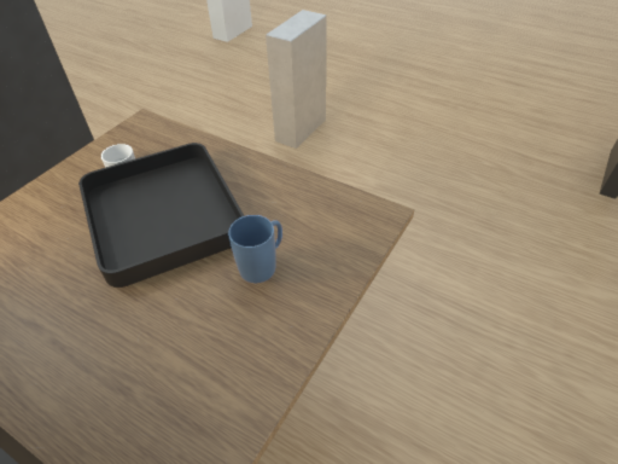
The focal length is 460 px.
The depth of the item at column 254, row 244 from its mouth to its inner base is 4.3 in.
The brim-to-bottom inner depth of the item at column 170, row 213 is 1.7 in.
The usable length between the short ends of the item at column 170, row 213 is 12.9 in.
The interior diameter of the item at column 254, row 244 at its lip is 3.2 in.
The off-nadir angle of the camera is 43 degrees.
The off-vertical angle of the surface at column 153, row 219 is 90 degrees.
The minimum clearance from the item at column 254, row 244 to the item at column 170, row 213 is 1.5 in.
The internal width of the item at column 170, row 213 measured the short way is 11.5 in.
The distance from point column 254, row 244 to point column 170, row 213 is 9.4 in.
